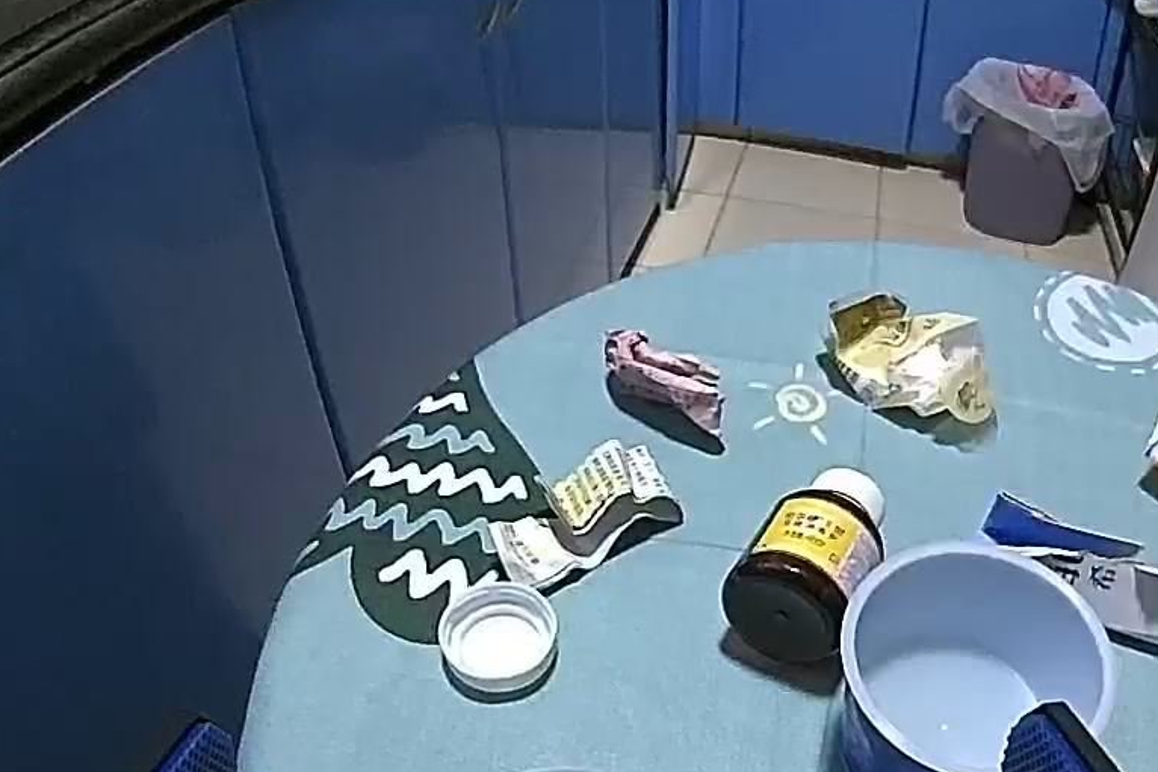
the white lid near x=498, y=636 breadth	4.1 cm
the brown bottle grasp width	3.6 cm
